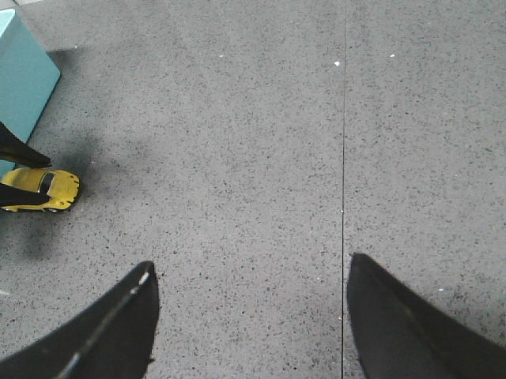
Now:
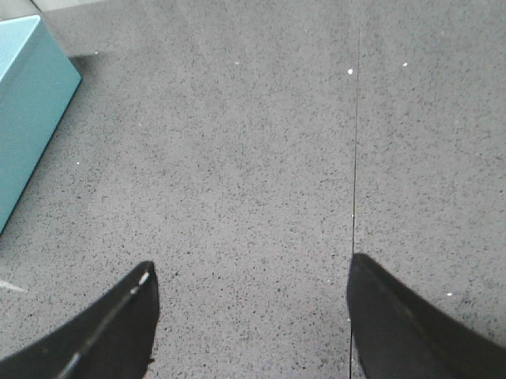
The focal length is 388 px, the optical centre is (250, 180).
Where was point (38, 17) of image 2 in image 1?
[13, 11]
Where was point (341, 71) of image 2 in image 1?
[328, 63]
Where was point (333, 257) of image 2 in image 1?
[322, 254]
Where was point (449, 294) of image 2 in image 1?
[441, 289]
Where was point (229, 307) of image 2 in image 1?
[218, 308]
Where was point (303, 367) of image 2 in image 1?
[295, 368]
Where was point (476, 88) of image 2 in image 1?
[464, 78]
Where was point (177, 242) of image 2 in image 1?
[163, 241]
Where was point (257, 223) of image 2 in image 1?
[244, 220]
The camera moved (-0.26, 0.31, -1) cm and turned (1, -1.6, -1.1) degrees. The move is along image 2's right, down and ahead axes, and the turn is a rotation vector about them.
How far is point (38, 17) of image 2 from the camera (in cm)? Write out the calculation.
Same point in image 1: (13, 11)
Lens distortion: small
Without the rotation = (13, 11) rotated by (-1, 1.6, 1.1) degrees = (32, 17)
Shift in x = 32 − 38 = -6 px, too small to triangulate
Depth ≈ 51.2 cm
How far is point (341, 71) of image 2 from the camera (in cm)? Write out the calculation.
Same point in image 1: (328, 63)
Lens distortion: small
Without the rotation = (328, 63) rotated by (-1, 1.6, 1.1) degrees = (341, 71)
Shift in x = 341 − 341 = 0 px, too small to triangulate
Depth ≈ 45.7 cm
